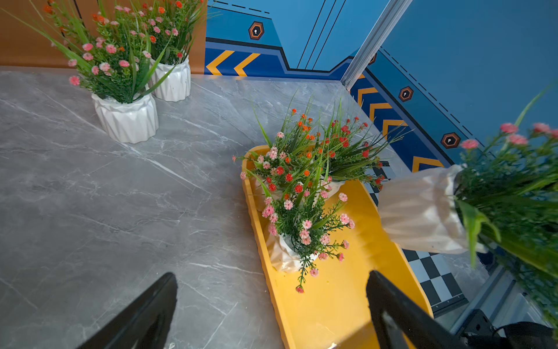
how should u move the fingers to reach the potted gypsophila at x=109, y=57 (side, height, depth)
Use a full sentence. That's 21.5 centimeters to the left, 9.7 centimeters up and 23.0 centimeters forward.
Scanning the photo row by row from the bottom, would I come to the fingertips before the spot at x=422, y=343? No.
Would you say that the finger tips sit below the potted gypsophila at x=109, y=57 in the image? Yes.
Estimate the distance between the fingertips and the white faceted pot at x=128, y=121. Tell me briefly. Looks like 35.9 centimeters.
